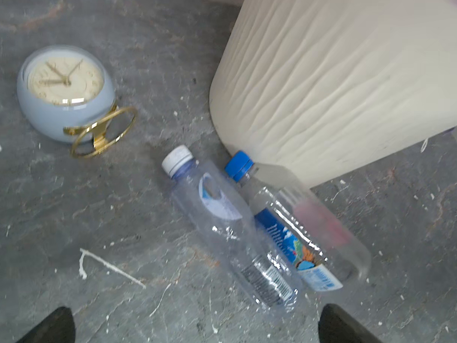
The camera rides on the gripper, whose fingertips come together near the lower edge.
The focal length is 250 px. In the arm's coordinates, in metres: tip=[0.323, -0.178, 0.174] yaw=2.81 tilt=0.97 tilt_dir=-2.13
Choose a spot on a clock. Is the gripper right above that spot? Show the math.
Clock: at (64, 95)
Going straight down, the gripper lands at: (141, 321)
Gap right in the picture ≈ -0.092 m
Gap up in the picture ≈ 0.173 m
Picture right, in the arm's axes = (cos(yaw), sin(yaw)) = (cos(2.81), sin(2.81)) = (-0.946, 0.326)
Picture up, in the arm's axes = (-sin(yaw), cos(yaw)) = (-0.326, -0.946)
Move = gap right × picture right + gap up × picture up = -0.092 × (-0.946, 0.326) + 0.173 × (-0.326, -0.946) = (0.031, -0.194) m
New position = tip + move = (0.323, -0.178) + (0.031, -0.194) = (0.354, -0.372) m
Distance to move = √(0.031² + (-0.194)²) = 0.196 m
Lined up (within 0.02 m)? 0.196 ≥ 0.02, so no
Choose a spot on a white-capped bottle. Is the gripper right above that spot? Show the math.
White-capped bottle: at (227, 231)
Going straight down, the gripper lands at: (141, 321)
Gap right in the picture ≈ 0.068 m
Gap up in the picture ≈ 0.070 m
Picture right, in the arm's axes = (cos(yaw), sin(yaw)) = (cos(2.81), sin(2.81)) = (-0.946, 0.326)
Picture up, in the arm's axes = (-sin(yaw), cos(yaw)) = (-0.326, -0.946)
Move = gap right × picture right + gap up × picture up = 0.068 × (-0.946, 0.326) + 0.070 × (-0.326, -0.946) = (-0.087, -0.044) m
New position = tip + move = (0.323, -0.178) + (-0.087, -0.044) = (0.236, -0.222) m
Distance to move = √((-0.087)² + (-0.044)²) = 0.097 m
Lined up (within 0.02 m)? 0.097 ≥ 0.02, so no
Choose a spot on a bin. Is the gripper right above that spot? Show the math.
Bin: at (344, 65)
Going straight down, the gripper lands at: (141, 321)
Gap right in the picture ≈ 0.108 m
Gap up in the picture ≈ 0.150 m
Picture right, in the arm's axes = (cos(yaw), sin(yaw)) = (cos(2.81), sin(2.81)) = (-0.946, 0.326)
Picture up, in the arm's axes = (-sin(yaw), cos(yaw)) = (-0.326, -0.946)
Move = gap right × picture right + gap up × picture up = 0.108 × (-0.946, 0.326) + 0.150 × (-0.326, -0.946) = (-0.151, -0.107) m
New position = tip + move = (0.323, -0.178) + (-0.151, -0.107) = (0.172, -0.285) m
Distance to move = √((-0.151)² + (-0.107)²) = 0.185 m
Lined up (within 0.02 m)? 0.185 ≥ 0.02, so no
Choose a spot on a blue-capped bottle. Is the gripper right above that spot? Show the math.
Blue-capped bottle: at (297, 220)
Going straight down, the gripper lands at: (141, 321)
Gap right in the picture ≈ 0.143 m
Gap up in the picture ≈ 0.083 m
Picture right, in the arm's axes = (cos(yaw), sin(yaw)) = (cos(2.81), sin(2.81)) = (-0.946, 0.326)
Picture up, in the arm's axes = (-sin(yaw), cos(yaw)) = (-0.326, -0.946)
Move = gap right × picture right + gap up × picture up = 0.143 × (-0.946, 0.326) + 0.083 × (-0.326, -0.946) = (-0.162, -0.032) m
New position = tip + move = (0.323, -0.178) + (-0.162, -0.032) = (0.161, -0.210) m
Distance to move = √((-0.162)² + (-0.032)²) = 0.165 m
Lined up (within 0.02 m)? 0.165 ≥ 0.02, so no
